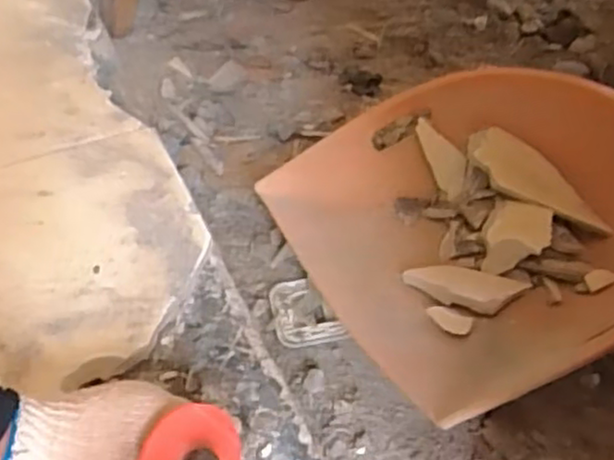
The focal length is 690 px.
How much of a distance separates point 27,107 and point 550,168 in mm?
618

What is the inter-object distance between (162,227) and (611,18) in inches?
37.31

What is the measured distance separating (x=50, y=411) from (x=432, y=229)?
48.5 cm

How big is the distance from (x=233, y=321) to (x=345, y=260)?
17.8cm

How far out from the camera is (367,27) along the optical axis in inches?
47.16

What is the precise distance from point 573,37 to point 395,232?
1.964 feet

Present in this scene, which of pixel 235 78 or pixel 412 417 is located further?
pixel 235 78

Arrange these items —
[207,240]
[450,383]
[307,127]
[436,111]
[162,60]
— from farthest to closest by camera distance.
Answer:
[162,60]
[307,127]
[436,111]
[207,240]
[450,383]

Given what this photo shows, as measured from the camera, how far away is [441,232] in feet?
2.599

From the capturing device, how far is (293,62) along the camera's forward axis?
109.5cm

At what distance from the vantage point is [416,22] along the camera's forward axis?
1.216m

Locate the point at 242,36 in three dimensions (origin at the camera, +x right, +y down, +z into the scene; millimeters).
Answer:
(-105, -318, 1148)

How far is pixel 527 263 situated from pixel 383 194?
0.610 feet

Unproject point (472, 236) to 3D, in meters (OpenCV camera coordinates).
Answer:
(0.189, 0.008, 0.779)

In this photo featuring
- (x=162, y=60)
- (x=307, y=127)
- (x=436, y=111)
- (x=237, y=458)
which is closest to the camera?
(x=237, y=458)

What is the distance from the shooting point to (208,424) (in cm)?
44.0

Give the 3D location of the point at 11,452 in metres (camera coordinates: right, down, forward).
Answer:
(-0.171, 0.129, 0.413)

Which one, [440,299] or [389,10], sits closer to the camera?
[440,299]

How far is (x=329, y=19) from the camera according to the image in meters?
1.204

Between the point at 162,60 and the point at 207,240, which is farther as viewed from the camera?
the point at 162,60

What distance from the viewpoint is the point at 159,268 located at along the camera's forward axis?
0.643 meters

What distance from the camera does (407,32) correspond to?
1189 mm

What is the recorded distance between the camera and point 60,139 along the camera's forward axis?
778 millimetres
